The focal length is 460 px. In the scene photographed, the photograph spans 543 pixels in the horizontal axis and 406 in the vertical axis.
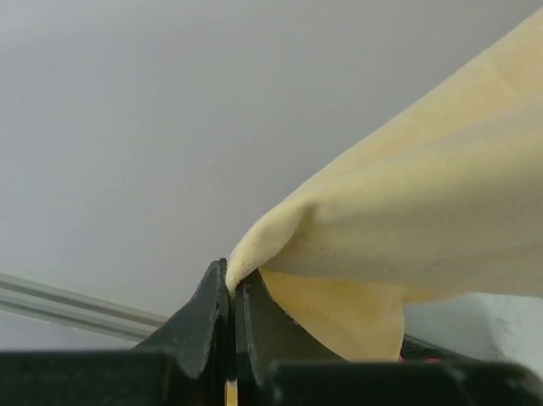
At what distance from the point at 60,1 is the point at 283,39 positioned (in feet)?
0.585

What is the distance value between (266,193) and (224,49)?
0.161m

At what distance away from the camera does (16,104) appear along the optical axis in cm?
38.7

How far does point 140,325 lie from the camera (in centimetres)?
57.0

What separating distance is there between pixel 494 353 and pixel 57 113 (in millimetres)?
489

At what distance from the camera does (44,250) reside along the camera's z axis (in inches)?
19.43

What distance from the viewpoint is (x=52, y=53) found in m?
0.364

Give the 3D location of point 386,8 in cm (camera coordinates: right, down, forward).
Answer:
(9.2, -15.8, 37.6)

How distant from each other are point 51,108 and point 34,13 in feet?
0.267

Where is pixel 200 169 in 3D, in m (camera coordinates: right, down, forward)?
(-0.071, -0.033, 0.451)

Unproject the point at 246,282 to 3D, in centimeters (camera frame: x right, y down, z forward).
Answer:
(-0.7, 2.1, 11.9)

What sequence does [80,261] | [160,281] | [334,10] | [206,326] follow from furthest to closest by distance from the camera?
[160,281] → [80,261] → [334,10] → [206,326]

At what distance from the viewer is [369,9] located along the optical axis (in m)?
0.375

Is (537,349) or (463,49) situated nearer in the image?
(463,49)

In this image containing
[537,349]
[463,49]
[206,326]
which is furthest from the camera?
[537,349]

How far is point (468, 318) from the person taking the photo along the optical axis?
515mm

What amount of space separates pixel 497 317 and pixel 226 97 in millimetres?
358

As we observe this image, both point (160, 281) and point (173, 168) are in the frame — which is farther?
point (160, 281)

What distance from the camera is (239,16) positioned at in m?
0.364

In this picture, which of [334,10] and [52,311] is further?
[52,311]

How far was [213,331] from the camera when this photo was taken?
3.38 inches

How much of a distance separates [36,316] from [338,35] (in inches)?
17.96

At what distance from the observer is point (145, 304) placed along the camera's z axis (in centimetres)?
57.1
